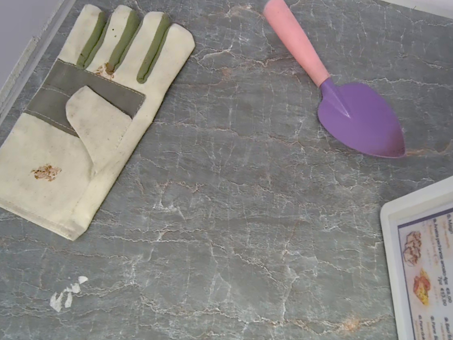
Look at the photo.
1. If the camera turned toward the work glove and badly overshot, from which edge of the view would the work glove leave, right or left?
Right.
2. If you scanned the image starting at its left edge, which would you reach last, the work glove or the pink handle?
The pink handle.
